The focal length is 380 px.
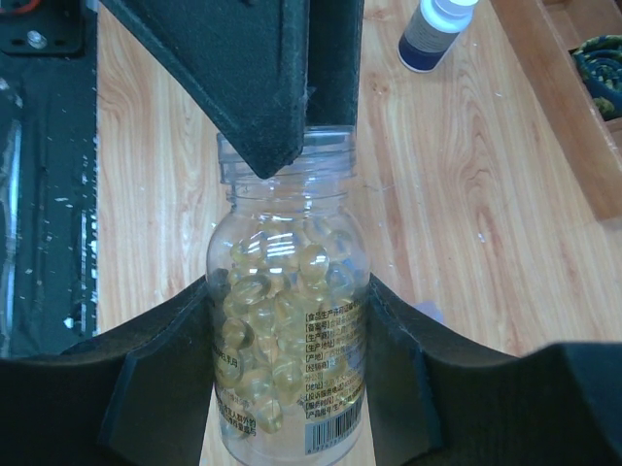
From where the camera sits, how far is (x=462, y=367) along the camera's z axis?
50mm

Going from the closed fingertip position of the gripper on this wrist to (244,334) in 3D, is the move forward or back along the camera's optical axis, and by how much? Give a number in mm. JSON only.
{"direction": "back", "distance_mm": 45}

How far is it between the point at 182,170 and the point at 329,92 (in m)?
0.254

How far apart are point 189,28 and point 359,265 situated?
73mm

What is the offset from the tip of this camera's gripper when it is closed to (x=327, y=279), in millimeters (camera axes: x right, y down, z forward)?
(12, -6, -47)

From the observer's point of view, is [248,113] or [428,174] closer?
[248,113]

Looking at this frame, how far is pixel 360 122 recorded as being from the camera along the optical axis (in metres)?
0.377

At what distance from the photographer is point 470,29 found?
0.424 m

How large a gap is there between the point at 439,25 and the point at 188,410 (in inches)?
14.48

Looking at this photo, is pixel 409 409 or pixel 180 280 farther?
pixel 180 280

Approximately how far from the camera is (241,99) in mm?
81

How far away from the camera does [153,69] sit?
14.09 inches

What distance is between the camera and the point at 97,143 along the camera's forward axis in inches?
13.21

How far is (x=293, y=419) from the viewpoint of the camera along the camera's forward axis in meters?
0.106

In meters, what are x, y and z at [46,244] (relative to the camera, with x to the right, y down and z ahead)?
(-0.217, 0.011, 0.311)

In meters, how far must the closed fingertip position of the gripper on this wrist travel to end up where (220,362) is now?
0.047

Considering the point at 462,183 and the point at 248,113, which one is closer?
the point at 248,113

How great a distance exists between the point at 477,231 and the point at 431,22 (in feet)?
0.654

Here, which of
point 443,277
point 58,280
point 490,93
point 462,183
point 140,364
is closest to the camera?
point 140,364

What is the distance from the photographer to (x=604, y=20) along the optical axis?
0.408m

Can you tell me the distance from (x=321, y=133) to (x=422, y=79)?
34.9 centimetres

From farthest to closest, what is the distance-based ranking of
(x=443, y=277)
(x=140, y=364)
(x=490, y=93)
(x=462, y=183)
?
(x=490, y=93) → (x=462, y=183) → (x=443, y=277) → (x=140, y=364)

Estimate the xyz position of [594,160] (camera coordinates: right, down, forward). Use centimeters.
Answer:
(28.6, -7.0, 37.4)

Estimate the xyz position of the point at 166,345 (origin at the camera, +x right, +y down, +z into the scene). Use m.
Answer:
(-0.031, 0.025, 0.083)

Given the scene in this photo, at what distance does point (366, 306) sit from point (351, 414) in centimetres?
3.3

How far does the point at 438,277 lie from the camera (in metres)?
0.353

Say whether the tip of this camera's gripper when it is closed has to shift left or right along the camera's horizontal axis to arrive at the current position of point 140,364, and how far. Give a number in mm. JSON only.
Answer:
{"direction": "left", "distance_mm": 25}
